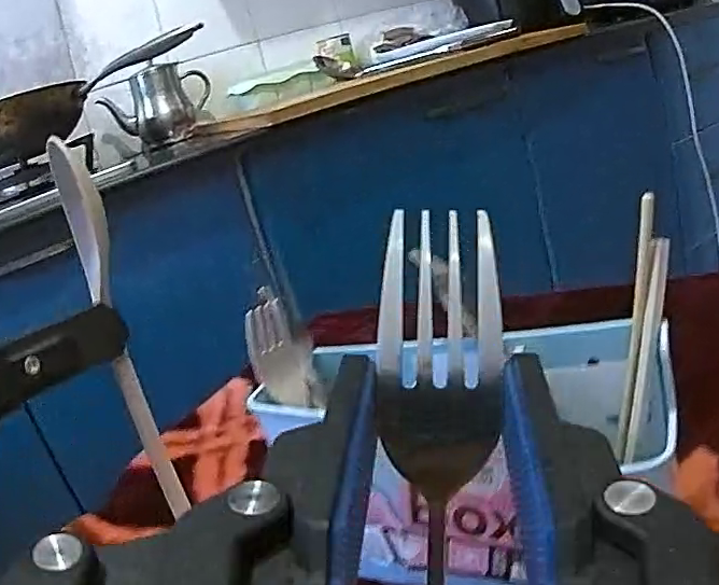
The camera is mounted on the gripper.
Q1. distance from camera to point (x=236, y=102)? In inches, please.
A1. ~47.7in

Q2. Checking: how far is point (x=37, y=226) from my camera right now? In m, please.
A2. ~0.736m

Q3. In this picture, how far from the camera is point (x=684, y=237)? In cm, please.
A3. ~128.2cm

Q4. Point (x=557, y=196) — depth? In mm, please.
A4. ~1090mm

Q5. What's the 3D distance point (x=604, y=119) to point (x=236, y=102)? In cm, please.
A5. ~69.3cm

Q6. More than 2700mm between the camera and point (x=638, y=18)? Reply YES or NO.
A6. NO

